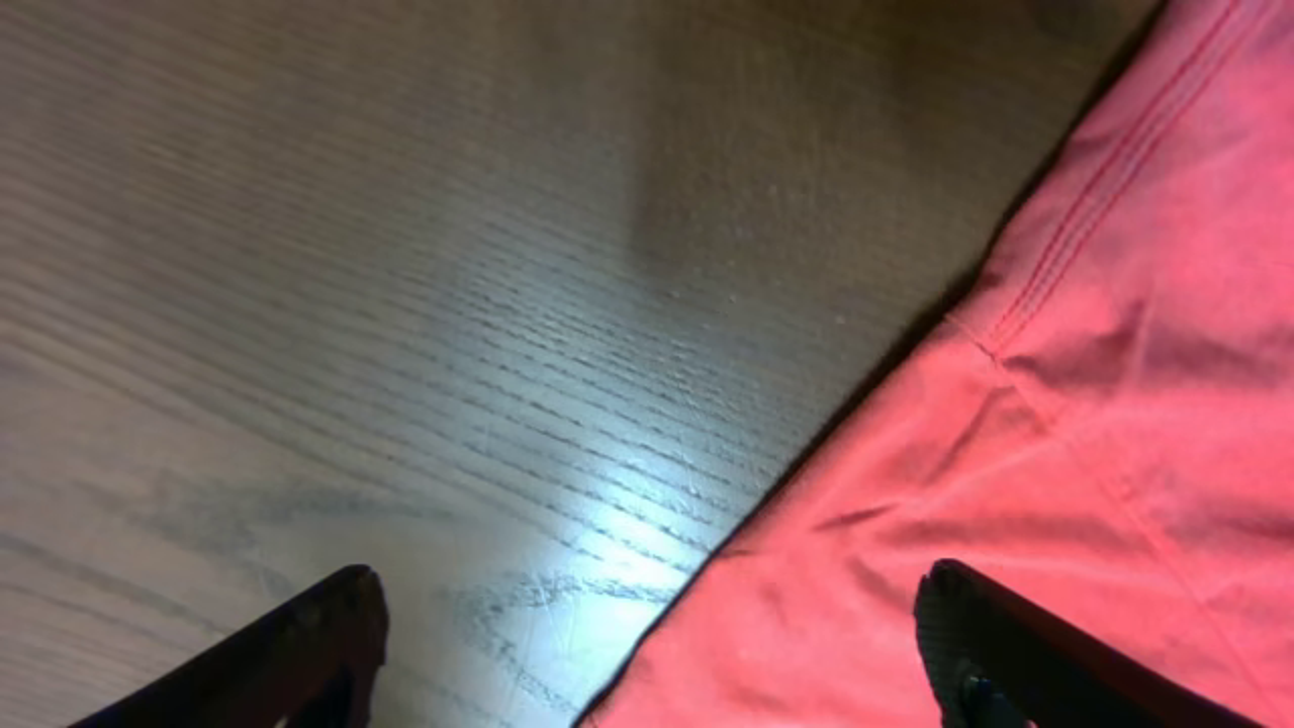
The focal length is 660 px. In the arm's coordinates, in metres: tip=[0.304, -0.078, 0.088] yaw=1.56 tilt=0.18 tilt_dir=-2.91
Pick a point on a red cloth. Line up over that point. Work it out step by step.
Red cloth: at (1066, 451)
Going straight down, the gripper lands at: (664, 386)
Offset right in the picture ≈ 0.115 m
Offset up in the picture ≈ -0.016 m
Picture right, in the arm's axes = (cos(yaw), sin(yaw)) = (cos(1.56), sin(1.56)) = (0.011, 1.000)
Picture up, in the arm's axes = (-sin(yaw), cos(yaw)) = (-1.000, 0.011)
Move = offset right × picture right + offset up × picture up = 0.115 × (0.011, 1.000) + (-0.016) × (-1.000, 0.011) = (0.017, 0.115) m
Goal = tip + move = (0.304, -0.078) + (0.017, 0.115) = (0.321, 0.037) m
Length of the move = √(0.017² + 0.115²) = 0.116 m
Already lined up (within 0.02 m)? 0.116 ≥ 0.02, so no
